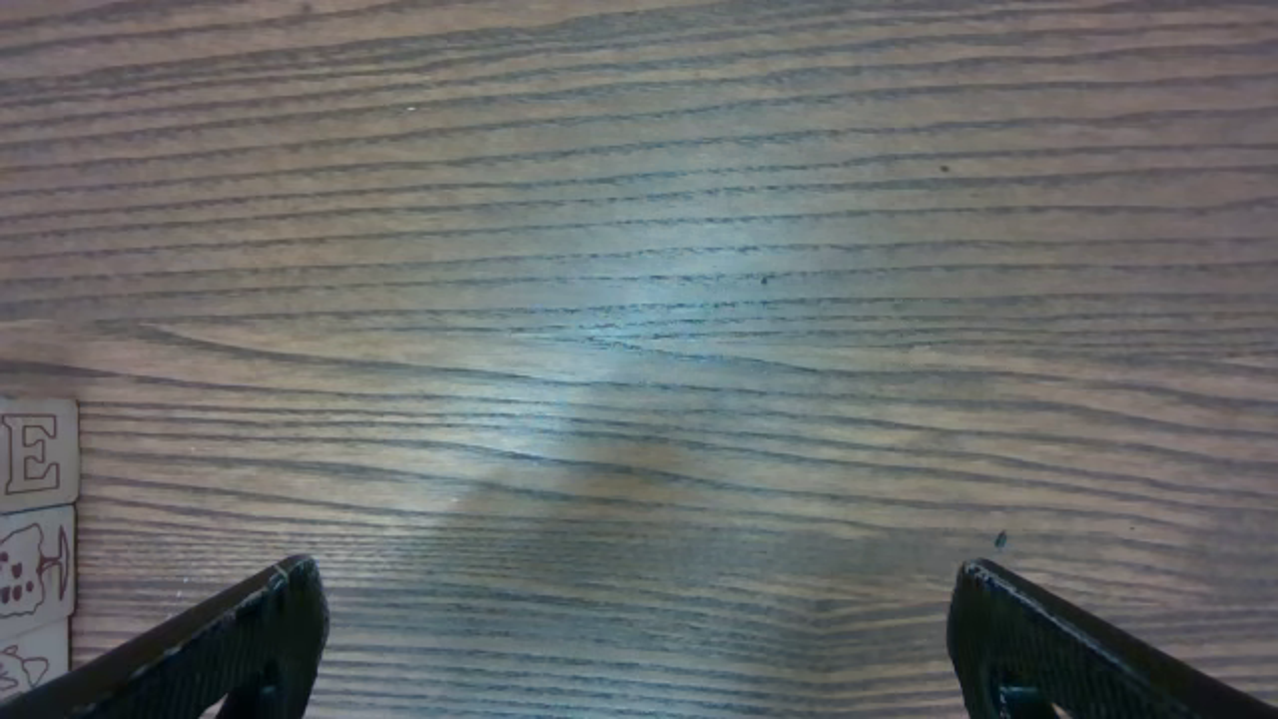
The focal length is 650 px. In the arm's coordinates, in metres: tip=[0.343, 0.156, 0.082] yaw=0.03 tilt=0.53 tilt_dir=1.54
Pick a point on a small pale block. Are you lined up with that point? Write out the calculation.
Small pale block: pixel (36, 420)
Where the gripper would land: (622, 512)
Gap right in the image: about -0.156 m
Gap up in the image: about 0.025 m
Image right, in the arm's axes = (cos(yaw), sin(yaw)) = (cos(0.03), sin(0.03)) = (1.000, 0.030)
Image up, in the arm's axes = (-sin(yaw), cos(yaw)) = (-0.030, 1.000)
Move = gap right * image right + gap up * image up = -0.156 * (1.000, 0.030) + 0.025 * (-0.030, 1.000) = (-0.157, 0.020) m
Target = tip + move = (0.343, 0.156) + (-0.157, 0.020) = (0.186, 0.176) m
Distance to move = sqrt((-0.157)^2 + 0.020^2) = 0.158 m
Lined up (within 0.02 m)? 0.158 >= 0.02, so no
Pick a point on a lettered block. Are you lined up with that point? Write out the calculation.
Lettered block: pixel (32, 652)
Where the gripper would land: (622, 512)
Gap right in the image: about -0.153 m
Gap up in the image: about -0.035 m
Image right, in the arm's axes = (cos(yaw), sin(yaw)) = (cos(0.03), sin(0.03)) = (1.000, 0.030)
Image up, in the arm's axes = (-sin(yaw), cos(yaw)) = (-0.030, 1.000)
Move = gap right * image right + gap up * image up = -0.153 * (1.000, 0.030) + (-0.035) * (-0.030, 1.000) = (-0.152, -0.040) m
Target = tip + move = (0.343, 0.156) + (-0.152, -0.040) = (0.191, 0.116) m
Distance to move = sqrt((-0.152)^2 + (-0.040)^2) = 0.157 m
Lined up (within 0.02 m)? 0.157 >= 0.02, so no
